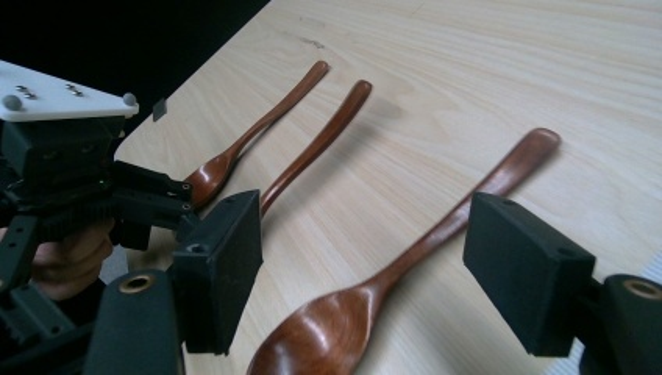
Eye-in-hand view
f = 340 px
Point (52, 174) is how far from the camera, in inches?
7.4in, roughly.

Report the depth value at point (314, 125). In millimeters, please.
It's about 264mm away.

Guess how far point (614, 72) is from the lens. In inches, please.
Its depth is about 6.6in.

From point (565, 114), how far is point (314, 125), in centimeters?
The distance is about 16.2cm.

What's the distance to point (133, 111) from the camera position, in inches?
Depth: 7.8in.

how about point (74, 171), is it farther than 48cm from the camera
no

